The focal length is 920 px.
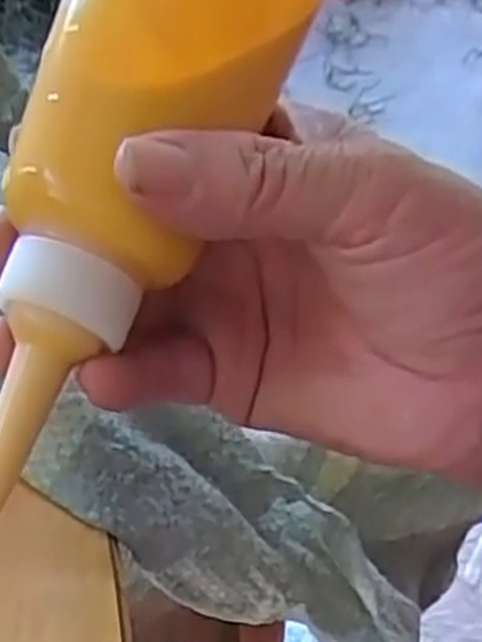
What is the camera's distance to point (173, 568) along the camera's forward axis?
262 millimetres

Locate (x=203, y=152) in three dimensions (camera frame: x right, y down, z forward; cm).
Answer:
(-0.8, -3.1, 18.7)

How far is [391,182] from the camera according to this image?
198 millimetres

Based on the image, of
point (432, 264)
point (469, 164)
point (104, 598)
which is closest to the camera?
point (432, 264)

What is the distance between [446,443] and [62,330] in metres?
0.097

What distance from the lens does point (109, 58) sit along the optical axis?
19.0 cm

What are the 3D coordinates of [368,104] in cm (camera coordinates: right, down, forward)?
(23.5, -39.9, 190.7)

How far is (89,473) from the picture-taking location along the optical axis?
254mm

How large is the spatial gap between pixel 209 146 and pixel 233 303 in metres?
0.063

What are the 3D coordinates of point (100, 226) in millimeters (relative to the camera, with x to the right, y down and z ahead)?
(-29, -19, 194)

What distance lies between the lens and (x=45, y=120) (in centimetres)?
19.5

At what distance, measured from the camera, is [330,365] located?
0.763 feet

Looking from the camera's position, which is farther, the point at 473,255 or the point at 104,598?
the point at 104,598

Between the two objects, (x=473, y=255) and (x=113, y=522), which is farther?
(x=113, y=522)

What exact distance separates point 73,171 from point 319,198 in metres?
0.049

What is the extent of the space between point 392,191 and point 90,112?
62 mm

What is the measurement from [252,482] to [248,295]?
0.244 ft

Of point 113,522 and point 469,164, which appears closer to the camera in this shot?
point 113,522

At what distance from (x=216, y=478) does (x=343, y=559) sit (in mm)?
50

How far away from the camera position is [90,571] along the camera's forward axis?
23.7 cm

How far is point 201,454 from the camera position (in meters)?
0.287

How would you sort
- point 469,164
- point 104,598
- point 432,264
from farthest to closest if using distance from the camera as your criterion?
point 469,164, point 104,598, point 432,264

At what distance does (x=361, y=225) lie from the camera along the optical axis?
197 mm
